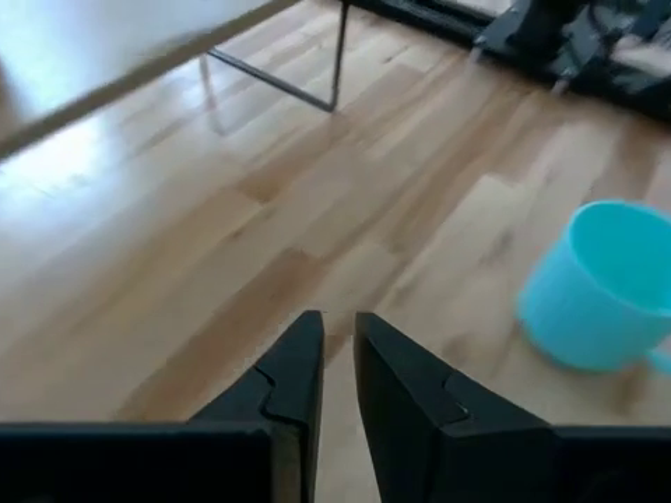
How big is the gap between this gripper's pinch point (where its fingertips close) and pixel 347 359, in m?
0.222

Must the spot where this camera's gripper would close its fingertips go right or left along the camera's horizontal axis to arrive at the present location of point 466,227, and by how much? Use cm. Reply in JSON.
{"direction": "right", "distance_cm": 11.4}

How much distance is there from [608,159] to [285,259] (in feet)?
1.200

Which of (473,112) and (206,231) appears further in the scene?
(473,112)

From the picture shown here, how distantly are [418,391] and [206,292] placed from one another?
0.301 metres

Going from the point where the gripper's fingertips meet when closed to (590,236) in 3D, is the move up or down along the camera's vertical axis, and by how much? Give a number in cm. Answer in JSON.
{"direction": "up", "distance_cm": 3.0}

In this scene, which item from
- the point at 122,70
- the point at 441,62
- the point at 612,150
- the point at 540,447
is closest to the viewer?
the point at 540,447

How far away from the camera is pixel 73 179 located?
15.86 inches

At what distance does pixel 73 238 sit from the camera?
0.363 metres

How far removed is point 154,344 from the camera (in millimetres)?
316

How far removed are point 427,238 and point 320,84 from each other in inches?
9.71

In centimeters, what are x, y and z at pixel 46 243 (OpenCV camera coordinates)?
(-23.9, -0.6, 35.7)

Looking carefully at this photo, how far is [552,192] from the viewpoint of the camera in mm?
456

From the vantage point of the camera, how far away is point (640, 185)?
475mm

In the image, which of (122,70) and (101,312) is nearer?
(122,70)

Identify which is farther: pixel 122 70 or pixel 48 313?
pixel 48 313

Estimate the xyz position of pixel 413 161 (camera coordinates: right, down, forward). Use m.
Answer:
(0.077, -0.091, 0.463)

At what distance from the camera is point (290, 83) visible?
1.737 ft

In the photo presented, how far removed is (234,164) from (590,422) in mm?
361

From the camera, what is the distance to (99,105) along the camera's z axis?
251mm

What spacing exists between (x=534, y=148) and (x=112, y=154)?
1.426 ft

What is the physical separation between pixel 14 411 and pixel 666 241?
439 mm

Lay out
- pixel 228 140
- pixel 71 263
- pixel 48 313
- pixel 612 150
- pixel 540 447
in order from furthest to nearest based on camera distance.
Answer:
pixel 612 150 > pixel 228 140 > pixel 71 263 > pixel 48 313 > pixel 540 447

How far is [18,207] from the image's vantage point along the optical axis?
0.376 metres

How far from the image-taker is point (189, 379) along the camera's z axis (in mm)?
303

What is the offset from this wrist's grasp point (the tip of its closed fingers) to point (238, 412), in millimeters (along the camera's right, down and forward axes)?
(-15, 1, -51)

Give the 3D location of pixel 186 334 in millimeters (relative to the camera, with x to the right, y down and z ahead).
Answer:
(-109, 61, 323)
